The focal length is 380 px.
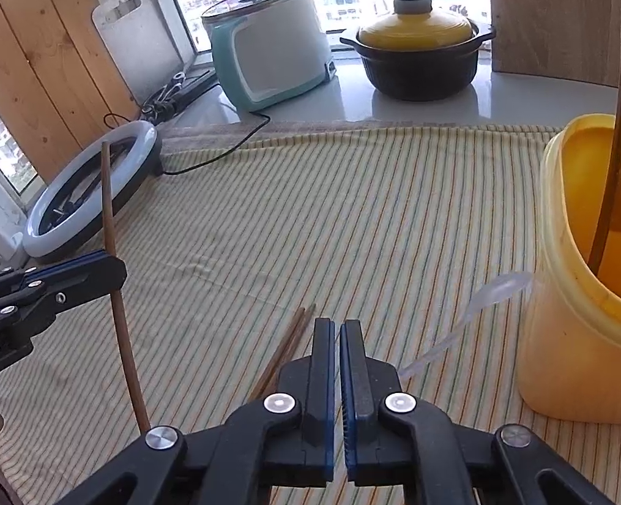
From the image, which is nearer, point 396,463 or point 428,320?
point 396,463

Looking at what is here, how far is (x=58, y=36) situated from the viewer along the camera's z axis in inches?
17.45

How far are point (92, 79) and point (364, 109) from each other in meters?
0.48

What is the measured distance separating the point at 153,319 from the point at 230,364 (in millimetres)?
93

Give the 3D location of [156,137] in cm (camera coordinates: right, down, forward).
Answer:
(-20.1, -14.6, 44.3)

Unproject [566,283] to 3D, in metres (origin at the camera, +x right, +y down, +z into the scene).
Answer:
(0.078, 0.011, 0.096)

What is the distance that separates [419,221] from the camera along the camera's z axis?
0.30 m

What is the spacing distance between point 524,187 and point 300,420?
30.3 cm

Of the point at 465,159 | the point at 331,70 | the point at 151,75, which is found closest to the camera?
the point at 465,159

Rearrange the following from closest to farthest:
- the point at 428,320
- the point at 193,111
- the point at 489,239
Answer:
the point at 428,320 → the point at 489,239 → the point at 193,111

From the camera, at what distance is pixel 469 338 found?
22.8 cm

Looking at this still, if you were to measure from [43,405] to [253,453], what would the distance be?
338mm

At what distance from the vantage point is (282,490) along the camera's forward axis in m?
0.20

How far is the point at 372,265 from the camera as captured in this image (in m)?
0.29

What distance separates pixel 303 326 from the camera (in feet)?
0.87

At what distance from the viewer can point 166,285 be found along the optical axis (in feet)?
1.07

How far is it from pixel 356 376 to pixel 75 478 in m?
0.28

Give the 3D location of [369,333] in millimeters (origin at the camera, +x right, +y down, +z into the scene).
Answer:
(40, 56, 252)

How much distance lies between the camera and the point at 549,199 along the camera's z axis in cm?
11.4

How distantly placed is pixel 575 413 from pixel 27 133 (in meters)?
0.71

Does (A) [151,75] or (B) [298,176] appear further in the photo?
(A) [151,75]

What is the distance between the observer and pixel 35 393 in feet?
0.92

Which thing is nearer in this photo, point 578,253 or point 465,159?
point 578,253
